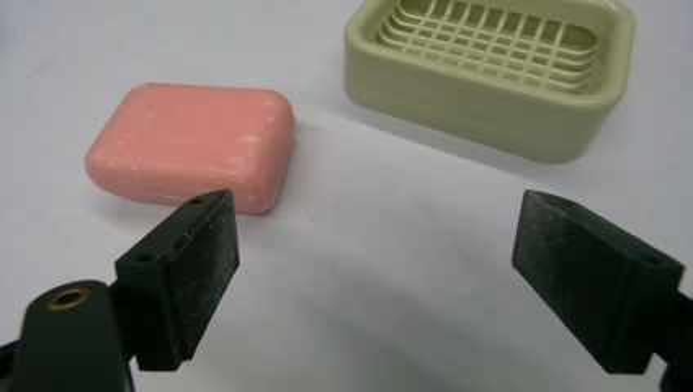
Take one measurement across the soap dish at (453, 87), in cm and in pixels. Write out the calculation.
True size ≈ 11.8 cm
Opposite edges: (345, 81), (626, 81)
Size in the image = 626 − 345 = 281 px
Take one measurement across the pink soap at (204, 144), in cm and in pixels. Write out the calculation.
True size ≈ 7.8 cm
Opposite edges: (100, 132), (288, 155)
Size in the image = √((288 − 100)² + (155 − 132)²) = 189 px
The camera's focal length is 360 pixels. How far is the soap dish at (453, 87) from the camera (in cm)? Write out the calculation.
Distance from the camera = focal length × true size ÷ size in the image = 360 × 11.8 ÷ 281 = 15.1 cm
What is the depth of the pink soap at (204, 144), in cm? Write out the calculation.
Distance from the camera = focal length × true size ÷ size in the image = 360 × 7.8 ÷ 189 = 14.9 cm
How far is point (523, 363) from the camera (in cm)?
11.7
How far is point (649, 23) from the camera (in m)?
0.208
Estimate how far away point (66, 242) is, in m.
0.151
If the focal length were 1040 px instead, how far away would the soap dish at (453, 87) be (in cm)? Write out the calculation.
Distance from the camera = focal length × true size ÷ size in the image = 1040 × 11.8 ÷ 281 = 43.7 cm
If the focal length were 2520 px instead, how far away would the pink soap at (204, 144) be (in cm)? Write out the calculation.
Distance from the camera = focal length × true size ÷ size in the image = 2520 × 7.8 ÷ 189 = 104.0 cm
